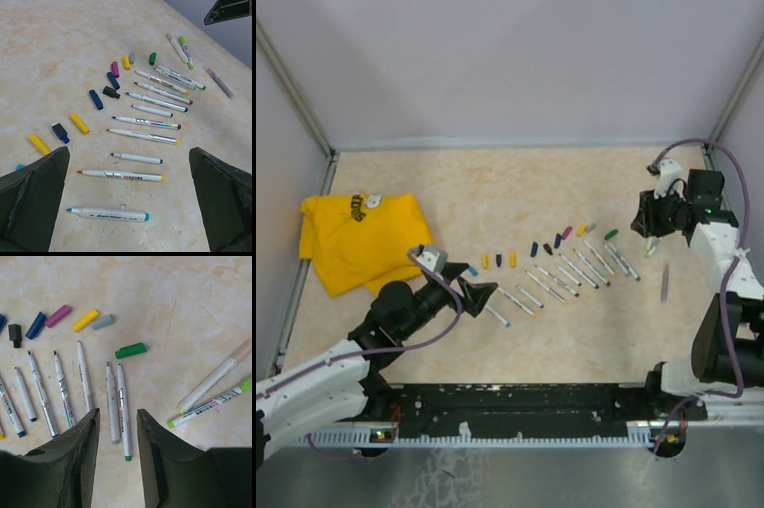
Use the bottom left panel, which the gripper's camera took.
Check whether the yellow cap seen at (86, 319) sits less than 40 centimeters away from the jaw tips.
Yes
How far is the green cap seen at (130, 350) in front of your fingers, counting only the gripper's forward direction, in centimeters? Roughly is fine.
I'd say 13 centimeters.
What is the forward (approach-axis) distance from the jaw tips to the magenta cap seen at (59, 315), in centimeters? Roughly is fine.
18 centimeters more.
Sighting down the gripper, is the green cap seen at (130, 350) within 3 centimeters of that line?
No
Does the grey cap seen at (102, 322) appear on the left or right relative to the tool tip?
Left!
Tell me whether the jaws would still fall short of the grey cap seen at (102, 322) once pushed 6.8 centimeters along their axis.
Yes
